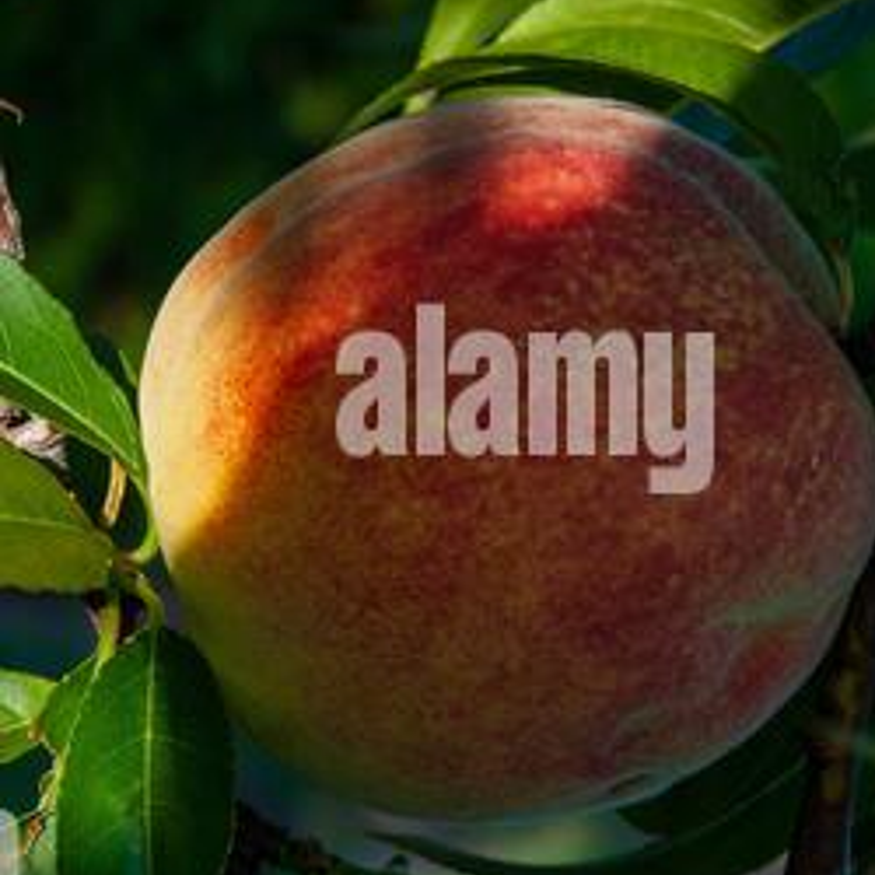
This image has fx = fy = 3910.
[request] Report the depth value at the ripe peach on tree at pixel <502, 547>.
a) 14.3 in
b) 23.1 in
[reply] a
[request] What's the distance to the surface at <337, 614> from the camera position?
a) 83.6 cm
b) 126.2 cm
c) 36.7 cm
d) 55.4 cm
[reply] c
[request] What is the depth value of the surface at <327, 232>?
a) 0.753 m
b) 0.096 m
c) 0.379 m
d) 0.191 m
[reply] c
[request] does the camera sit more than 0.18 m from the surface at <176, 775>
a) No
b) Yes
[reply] b
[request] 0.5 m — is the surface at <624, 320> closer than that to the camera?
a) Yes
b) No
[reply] a
